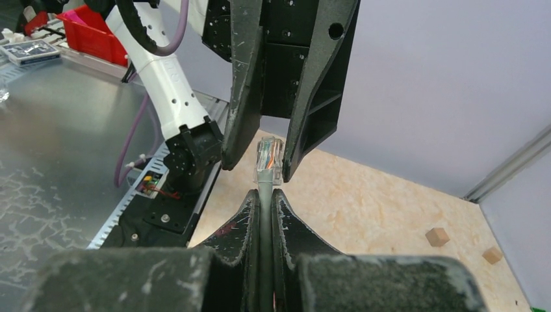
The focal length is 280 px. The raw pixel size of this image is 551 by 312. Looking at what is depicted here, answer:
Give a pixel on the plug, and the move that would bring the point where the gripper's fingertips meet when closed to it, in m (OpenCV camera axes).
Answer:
(269, 156), offset (0.001, -0.021, -0.018)

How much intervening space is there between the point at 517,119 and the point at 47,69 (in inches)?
44.10

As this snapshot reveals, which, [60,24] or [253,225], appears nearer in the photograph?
[253,225]

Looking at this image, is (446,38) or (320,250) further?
(446,38)

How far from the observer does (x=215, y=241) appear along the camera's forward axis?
0.266 feet

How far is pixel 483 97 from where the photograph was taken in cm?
65.0

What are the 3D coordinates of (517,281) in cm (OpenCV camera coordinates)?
(54.5, 27.9, 62.6)

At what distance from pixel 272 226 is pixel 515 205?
0.865m

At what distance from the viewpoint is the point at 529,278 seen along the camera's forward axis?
2.068 ft

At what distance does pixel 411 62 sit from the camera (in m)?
0.625

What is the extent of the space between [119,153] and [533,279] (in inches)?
36.55

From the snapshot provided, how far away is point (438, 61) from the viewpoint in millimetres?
615

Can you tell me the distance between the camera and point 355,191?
0.672 m

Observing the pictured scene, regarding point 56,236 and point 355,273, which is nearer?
point 355,273

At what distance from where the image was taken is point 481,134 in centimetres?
71.0

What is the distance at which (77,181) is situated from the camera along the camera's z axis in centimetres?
47.2

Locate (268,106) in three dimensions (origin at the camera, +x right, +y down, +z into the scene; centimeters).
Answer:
(-0.5, -3.4, 18.8)

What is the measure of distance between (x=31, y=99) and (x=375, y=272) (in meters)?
0.750
